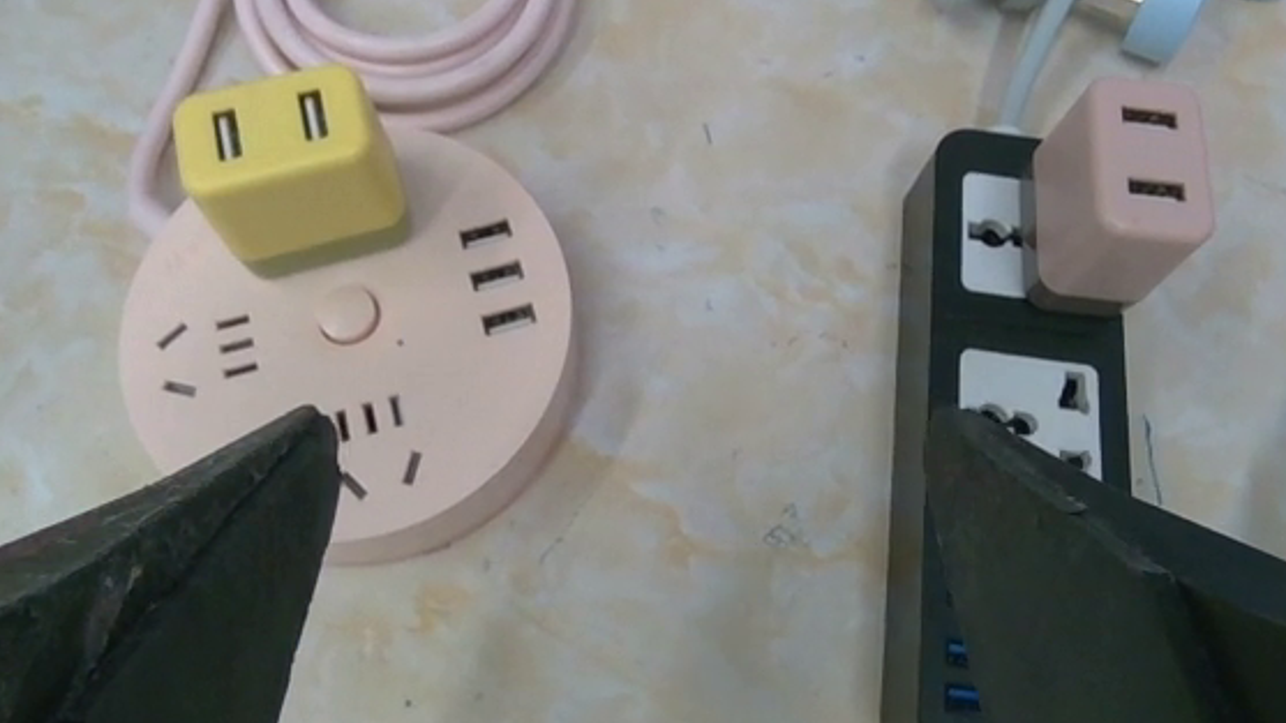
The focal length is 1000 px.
Query: Moving from the black power strip to the plug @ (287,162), does the horizontal pixel coordinate increase? Format: JSON
Result: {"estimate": "no"}
Query: In which direction, rightward or leftward from the camera, would a sideways sweep of the black power strip bring it into contact with the plug? Format: JSON
Result: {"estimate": "leftward"}
Query: If the photo were read like a map with north at the top, which of the plug or the black power strip would be further north? Format: JSON
Result: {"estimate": "the plug"}
Query: Taking the top-left corner as the origin, which would have the maximum y pixel coordinate, the plug or the black power strip? Format: JSON
Result: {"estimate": "the black power strip"}
